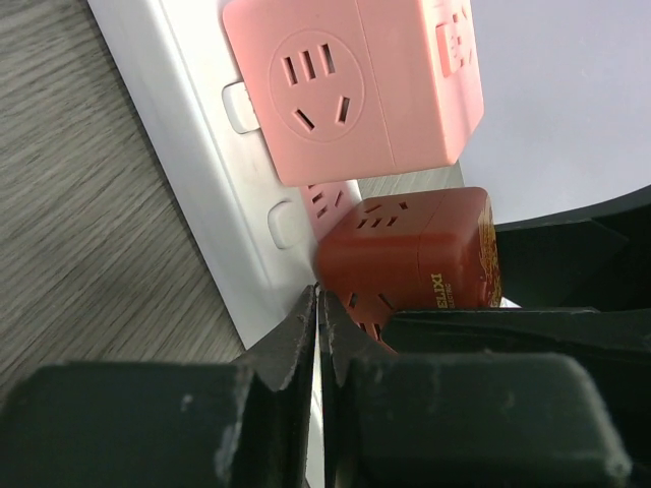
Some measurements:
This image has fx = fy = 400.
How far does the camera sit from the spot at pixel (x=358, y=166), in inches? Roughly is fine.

I'd say 5 inches.

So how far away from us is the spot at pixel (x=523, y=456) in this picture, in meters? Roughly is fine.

0.03 meters from the camera.

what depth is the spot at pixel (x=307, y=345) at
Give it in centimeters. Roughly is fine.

Estimated at 10 centimeters.

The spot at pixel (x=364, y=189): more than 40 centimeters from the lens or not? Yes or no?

no

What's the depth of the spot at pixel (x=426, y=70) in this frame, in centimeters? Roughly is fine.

The camera is 10 centimeters from the spot at pixel (x=426, y=70).

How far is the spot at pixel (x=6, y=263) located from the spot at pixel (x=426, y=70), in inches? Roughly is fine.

Best guess: 5 inches.

